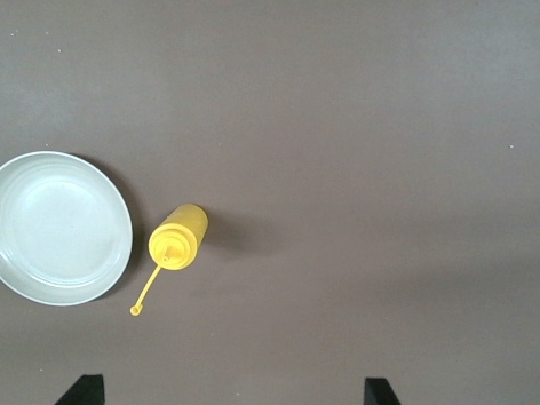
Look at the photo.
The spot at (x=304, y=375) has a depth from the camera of 60 cm.
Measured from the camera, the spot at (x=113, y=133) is 56 cm away.
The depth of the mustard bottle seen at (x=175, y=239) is 42 cm.
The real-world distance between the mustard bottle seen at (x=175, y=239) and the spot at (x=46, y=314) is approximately 30 cm.
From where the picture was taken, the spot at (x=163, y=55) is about 54 cm away.
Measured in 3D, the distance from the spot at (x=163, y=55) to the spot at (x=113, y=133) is 11 cm.
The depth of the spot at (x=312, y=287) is 59 cm.
